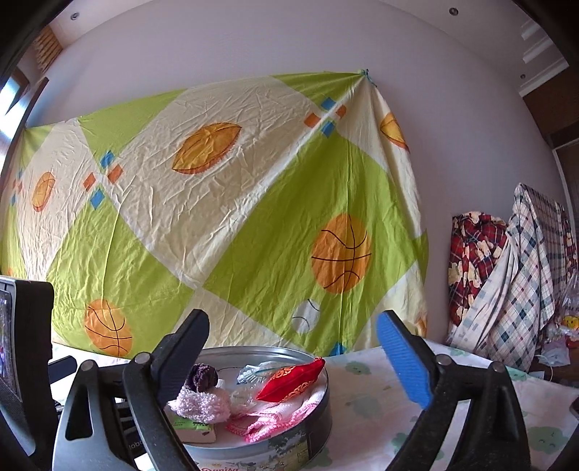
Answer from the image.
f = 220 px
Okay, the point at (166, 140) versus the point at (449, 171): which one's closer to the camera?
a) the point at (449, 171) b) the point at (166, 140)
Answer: b) the point at (166, 140)
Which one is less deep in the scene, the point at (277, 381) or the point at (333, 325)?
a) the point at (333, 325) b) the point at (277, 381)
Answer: b) the point at (277, 381)
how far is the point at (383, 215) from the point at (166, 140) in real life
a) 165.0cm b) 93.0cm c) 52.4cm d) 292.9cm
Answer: c) 52.4cm
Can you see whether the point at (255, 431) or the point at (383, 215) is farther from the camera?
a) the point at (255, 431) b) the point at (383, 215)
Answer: b) the point at (383, 215)
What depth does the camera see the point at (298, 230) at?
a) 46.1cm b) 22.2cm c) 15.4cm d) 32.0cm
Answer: a) 46.1cm
